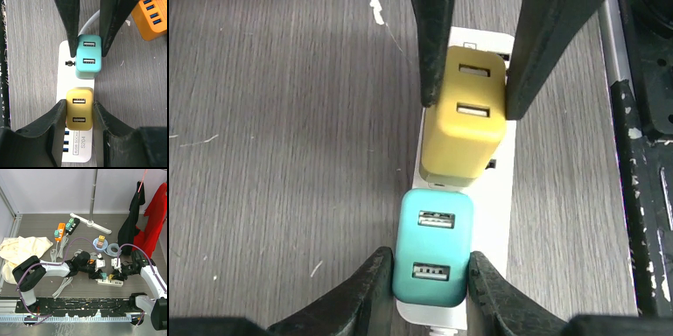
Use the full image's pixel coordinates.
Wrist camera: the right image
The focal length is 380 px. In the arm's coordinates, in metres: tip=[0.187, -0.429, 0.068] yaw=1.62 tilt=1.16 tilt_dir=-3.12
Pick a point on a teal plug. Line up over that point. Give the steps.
Teal plug: at (433, 246)
Spot straight below the gripper: (426, 257)
Gap right in the image ≈ 0.001 m
Gap up in the image ≈ 0.001 m
Image right, in the arm's axes = (cos(yaw), sin(yaw)) = (cos(1.62), sin(1.62)) = (-0.049, 0.999)
Image up, in the arm's axes = (-sin(yaw), cos(yaw)) = (-0.999, -0.049)
Move = gap right × image right + gap up × image up = 0.001 × (-0.049, 0.999) + 0.001 × (-0.999, -0.049) = (-0.001, 0.001) m
Target = tip + move = (0.187, -0.429) + (-0.001, 0.001) = (0.186, -0.428) m
Length of the move = √((-0.001)² + 0.001²) = 0.001 m
Lined up already (within 0.02 m)? 0.001 < 0.02, so yes
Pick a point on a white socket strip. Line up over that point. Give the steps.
White socket strip: at (493, 219)
Spot straight below the gripper: (426, 257)
Gap right in the image ≈ 0.033 m
Gap up in the image ≈ 0.023 m
Image right, in the arm's axes = (cos(yaw), sin(yaw)) = (cos(1.62), sin(1.62)) = (-0.049, 0.999)
Image up, in the arm's axes = (-sin(yaw), cos(yaw)) = (-0.999, -0.049)
Move = gap right × image right + gap up × image up = 0.033 × (-0.049, 0.999) + 0.023 × (-0.999, -0.049) = (-0.025, 0.032) m
Target = tip + move = (0.187, -0.429) + (-0.025, 0.032) = (0.162, -0.397) m
Length of the move = √((-0.025)² + 0.032²) = 0.041 m
Lined up already (within 0.02 m)? 0.041 ≥ 0.02, so no
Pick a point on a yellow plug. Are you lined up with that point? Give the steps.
Yellow plug: at (463, 122)
Spot straight below the gripper: (426, 257)
Gap right in the image ≈ 0.011 m
Gap up in the image ≈ 0.043 m
Image right, in the arm's axes = (cos(yaw), sin(yaw)) = (cos(1.62), sin(1.62)) = (-0.049, 0.999)
Image up, in the arm's axes = (-sin(yaw), cos(yaw)) = (-0.999, -0.049)
Move = gap right × image right + gap up × image up = 0.011 × (-0.049, 0.999) + 0.043 × (-0.999, -0.049) = (-0.043, 0.009) m
Target = tip + move = (0.187, -0.429) + (-0.043, 0.009) = (0.144, -0.420) m
Length of the move = √((-0.043)² + 0.009²) = 0.044 m
Lined up (within 0.02 m)? 0.044 ≥ 0.02, so no
